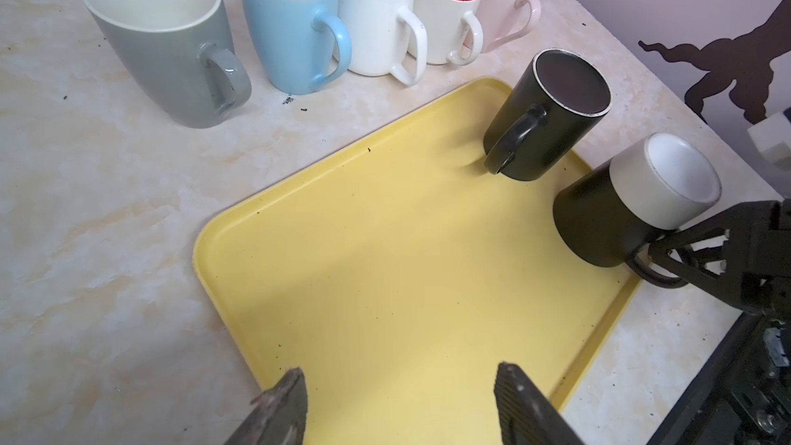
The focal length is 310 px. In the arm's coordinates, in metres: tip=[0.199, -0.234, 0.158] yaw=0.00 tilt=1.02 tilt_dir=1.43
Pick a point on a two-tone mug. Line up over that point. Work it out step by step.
Two-tone mug: pixel (626, 204)
Going straight down, the gripper lands at: (354, 400)
Gap right in the image ≈ 0.212 m
Gap up in the image ≈ 0.133 m
Image right, in the arm's axes = (cos(yaw), sin(yaw)) = (cos(0.00), sin(0.00)) = (1.000, 0.000)
Image up, in the arm's axes = (-sin(yaw), cos(yaw)) = (0.000, 1.000)
Move = gap right × image right + gap up × image up = 0.212 × (1.000, 0.000) + 0.133 × (0.000, 1.000) = (0.212, 0.133) m
New position = tip + move = (0.199, -0.234) + (0.212, 0.133) = (0.411, -0.101) m
Length of the move = √(0.212² + 0.133²) = 0.250 m
Already lined up (within 0.02 m)? 0.250 ≥ 0.02, so no
